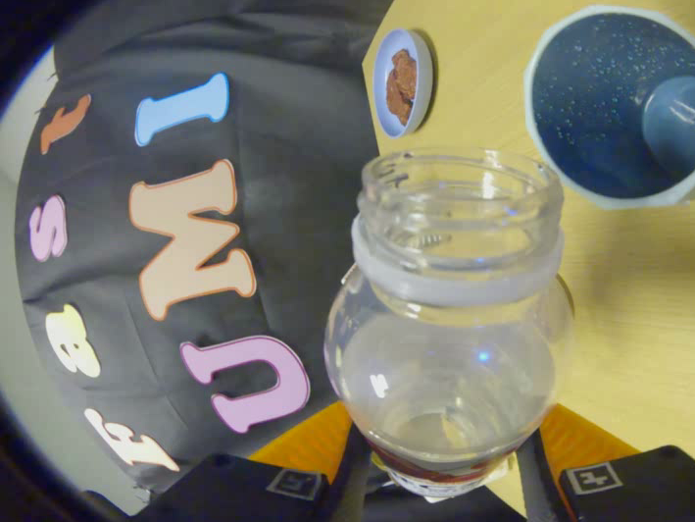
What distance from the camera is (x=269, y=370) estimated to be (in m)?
0.69

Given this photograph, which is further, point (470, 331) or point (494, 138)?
point (494, 138)

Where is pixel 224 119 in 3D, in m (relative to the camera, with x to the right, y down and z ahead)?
(-0.319, -0.372, 0.658)

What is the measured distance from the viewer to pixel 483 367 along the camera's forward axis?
0.217ft

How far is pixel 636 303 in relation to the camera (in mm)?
150

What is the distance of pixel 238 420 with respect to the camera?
0.69 m

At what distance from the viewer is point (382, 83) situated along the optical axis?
460 millimetres

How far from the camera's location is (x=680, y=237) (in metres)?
0.11

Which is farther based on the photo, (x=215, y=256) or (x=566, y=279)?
(x=215, y=256)

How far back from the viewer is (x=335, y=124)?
0.69 meters

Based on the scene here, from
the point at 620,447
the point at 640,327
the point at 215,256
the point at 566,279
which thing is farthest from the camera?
the point at 215,256

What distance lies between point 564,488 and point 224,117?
2.761ft

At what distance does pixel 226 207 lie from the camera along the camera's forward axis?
0.67 metres

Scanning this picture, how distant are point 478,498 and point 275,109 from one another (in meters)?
1.23

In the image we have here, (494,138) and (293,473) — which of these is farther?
(494,138)

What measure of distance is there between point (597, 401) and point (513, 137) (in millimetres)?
291

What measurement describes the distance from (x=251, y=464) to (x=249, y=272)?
630mm

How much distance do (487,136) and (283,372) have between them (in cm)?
66.9

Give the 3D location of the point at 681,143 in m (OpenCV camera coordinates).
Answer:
(0.163, -0.076, 0.086)

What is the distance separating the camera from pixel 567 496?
0.147ft

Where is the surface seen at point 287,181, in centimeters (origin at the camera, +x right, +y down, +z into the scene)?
(-14.0, -19.7, 68.4)

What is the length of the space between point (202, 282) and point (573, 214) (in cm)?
68.9

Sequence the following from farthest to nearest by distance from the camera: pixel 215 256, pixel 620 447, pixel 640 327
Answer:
1. pixel 215 256
2. pixel 640 327
3. pixel 620 447
